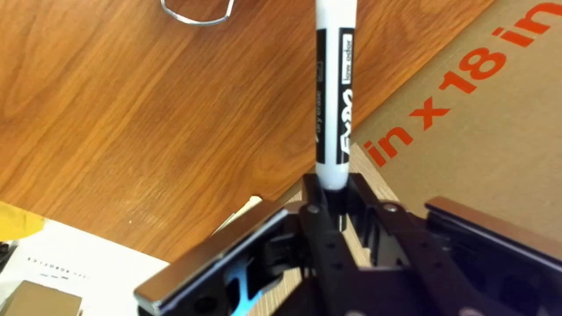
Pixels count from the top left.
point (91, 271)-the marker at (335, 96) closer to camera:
The marker at (335, 96)
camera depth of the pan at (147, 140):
Pan not found
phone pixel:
Not in this picture
